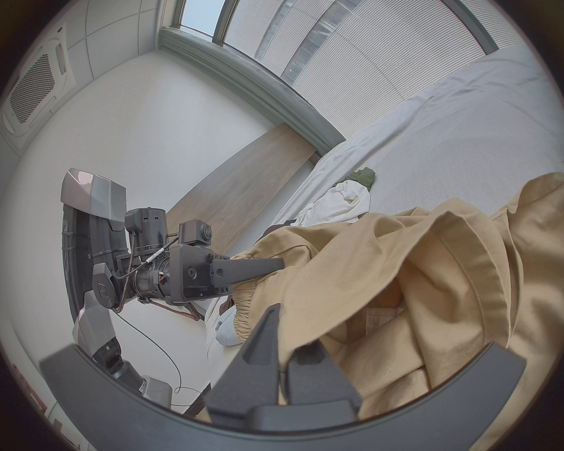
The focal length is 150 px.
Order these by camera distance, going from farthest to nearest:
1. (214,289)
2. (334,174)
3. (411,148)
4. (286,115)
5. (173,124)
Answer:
(286,115) → (173,124) → (334,174) → (411,148) → (214,289)

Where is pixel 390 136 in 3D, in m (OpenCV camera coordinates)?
(0.360, -0.294, 0.390)

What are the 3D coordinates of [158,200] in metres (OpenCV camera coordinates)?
(-0.721, -0.147, 0.738)

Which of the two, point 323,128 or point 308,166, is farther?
point 308,166

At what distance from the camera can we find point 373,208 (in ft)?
0.873

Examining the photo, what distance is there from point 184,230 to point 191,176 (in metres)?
0.880

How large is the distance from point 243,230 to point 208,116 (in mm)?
978

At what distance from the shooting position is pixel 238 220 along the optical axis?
854 mm

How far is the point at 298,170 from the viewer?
1.182 metres

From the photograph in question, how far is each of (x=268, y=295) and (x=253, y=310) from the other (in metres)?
0.026

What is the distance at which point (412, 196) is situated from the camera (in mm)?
198

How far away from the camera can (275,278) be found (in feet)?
0.425

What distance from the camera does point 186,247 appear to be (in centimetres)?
12.0

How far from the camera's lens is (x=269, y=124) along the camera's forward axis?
1.228m

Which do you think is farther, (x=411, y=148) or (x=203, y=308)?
(x=203, y=308)

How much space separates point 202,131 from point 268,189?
675mm

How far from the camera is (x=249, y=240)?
2.912ft

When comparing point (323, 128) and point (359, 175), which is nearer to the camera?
point (359, 175)

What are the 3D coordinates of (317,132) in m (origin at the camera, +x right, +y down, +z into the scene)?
(0.290, -0.752, 1.093)

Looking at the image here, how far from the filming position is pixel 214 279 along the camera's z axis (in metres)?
0.134

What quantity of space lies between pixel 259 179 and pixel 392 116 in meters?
0.846

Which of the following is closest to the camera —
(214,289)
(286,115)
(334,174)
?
(214,289)

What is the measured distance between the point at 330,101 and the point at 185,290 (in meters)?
1.393
